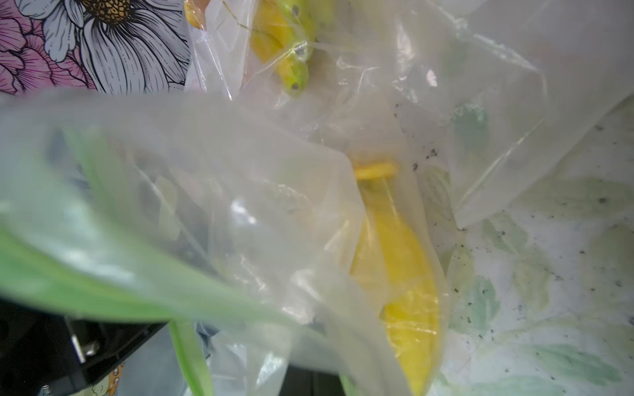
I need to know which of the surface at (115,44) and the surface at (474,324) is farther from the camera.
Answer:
The surface at (115,44)
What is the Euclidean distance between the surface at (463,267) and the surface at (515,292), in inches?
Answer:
Around 1.4 in
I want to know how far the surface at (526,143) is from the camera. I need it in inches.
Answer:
Around 6.4 in
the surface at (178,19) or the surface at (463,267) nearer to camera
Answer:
The surface at (463,267)
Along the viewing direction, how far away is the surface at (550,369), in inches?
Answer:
Around 6.4 in
